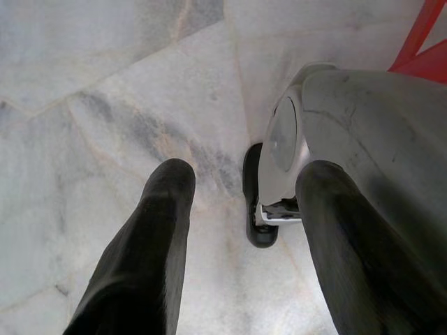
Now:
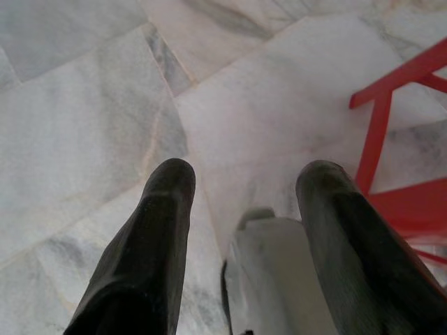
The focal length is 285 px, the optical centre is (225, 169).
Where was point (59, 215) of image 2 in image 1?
[90, 69]
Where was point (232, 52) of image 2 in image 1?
out of view
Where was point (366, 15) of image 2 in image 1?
out of view
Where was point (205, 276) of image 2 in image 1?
[230, 142]
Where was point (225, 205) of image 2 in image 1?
[256, 76]
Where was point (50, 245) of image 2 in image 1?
[81, 98]
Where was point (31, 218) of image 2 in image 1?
[63, 69]
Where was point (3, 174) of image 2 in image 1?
[35, 23]
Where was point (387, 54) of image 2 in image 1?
out of view
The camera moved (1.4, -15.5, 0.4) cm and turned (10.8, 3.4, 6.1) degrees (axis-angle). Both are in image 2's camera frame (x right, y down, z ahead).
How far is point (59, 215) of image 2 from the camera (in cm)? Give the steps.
Same point in image 1: (90, 69)
Lens distortion: small
Without the rotation = (90, 69) rotated by (-10.8, -3.4, -6.1) degrees = (68, 139)
Disparity in y = 139 - 215 = -76 px
Pixels from centre = 139 - 169 = -30 px
Depth = (focal length * move down - pixels from centre * move ahead) / disparity = (285 * (-15.5) - (-30) * 0.4) / (-76) = (-4417.5 - (-12)) / (-76) = -4405.5 / (-76) = 58.0 cm
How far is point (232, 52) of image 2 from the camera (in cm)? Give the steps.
Same point in image 1: out of view, so can't triangulate
Depth by eye ~ 65.8 cm
